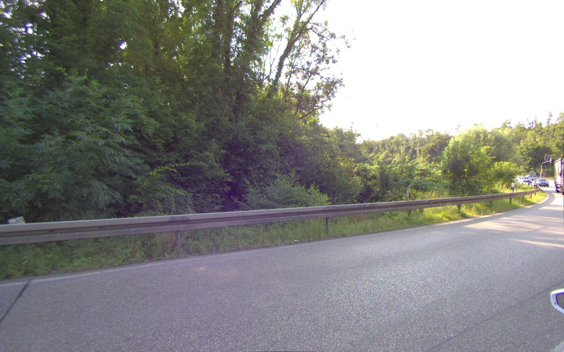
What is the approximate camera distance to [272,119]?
16728 millimetres

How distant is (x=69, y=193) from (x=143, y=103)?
454cm

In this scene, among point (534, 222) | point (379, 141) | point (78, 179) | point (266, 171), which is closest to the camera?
point (78, 179)

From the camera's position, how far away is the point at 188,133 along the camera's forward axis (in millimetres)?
13819

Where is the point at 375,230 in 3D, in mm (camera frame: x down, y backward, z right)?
(1444, -8364, 2636)

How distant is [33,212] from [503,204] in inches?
795

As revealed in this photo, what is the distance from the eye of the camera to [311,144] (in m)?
17.3

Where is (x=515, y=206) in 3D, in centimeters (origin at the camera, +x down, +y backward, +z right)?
(149, -1590, 1270)

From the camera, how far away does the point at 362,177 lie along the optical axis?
2236cm

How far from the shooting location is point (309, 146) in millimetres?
16412

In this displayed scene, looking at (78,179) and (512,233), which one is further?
(512,233)

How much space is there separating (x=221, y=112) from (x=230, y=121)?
0.63 metres

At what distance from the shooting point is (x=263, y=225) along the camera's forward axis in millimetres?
7836

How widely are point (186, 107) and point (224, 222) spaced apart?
32.8 ft

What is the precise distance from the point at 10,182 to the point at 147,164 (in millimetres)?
5944

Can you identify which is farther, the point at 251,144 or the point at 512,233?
the point at 251,144

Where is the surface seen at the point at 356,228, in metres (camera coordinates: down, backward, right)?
(1.40, -8.37, 2.10)

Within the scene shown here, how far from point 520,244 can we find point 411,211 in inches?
203

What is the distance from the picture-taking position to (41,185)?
5.05 meters

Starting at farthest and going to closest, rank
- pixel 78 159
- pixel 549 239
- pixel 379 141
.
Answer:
pixel 379 141, pixel 549 239, pixel 78 159

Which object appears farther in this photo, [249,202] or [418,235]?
[249,202]

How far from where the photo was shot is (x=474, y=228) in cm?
880

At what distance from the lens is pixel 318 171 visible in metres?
18.1
